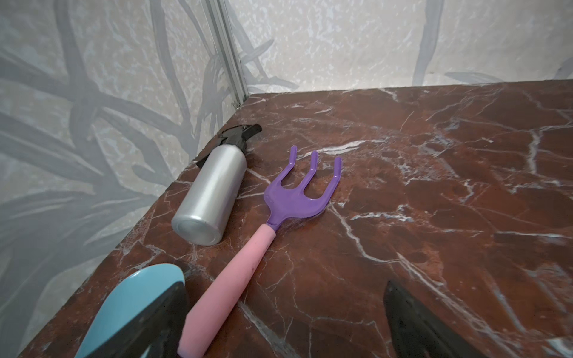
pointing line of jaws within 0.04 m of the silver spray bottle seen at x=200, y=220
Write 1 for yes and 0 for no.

0

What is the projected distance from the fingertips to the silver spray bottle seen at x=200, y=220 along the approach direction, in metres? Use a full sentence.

Counting only the direction the gripper points, the silver spray bottle seen at x=200, y=220 is ahead of the jaw tips by 0.083 m.

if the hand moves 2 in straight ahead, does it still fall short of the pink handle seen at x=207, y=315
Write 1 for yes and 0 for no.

0

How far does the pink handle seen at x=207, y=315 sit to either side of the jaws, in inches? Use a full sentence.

In the left-right direction, the pink handle seen at x=207, y=315 is displaced from the claw by 2.2 in to the left.

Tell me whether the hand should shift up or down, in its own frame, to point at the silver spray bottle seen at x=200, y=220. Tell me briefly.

Move the gripper down.

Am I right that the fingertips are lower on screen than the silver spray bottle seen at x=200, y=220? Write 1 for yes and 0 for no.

1.

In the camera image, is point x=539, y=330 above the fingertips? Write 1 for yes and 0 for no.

0.

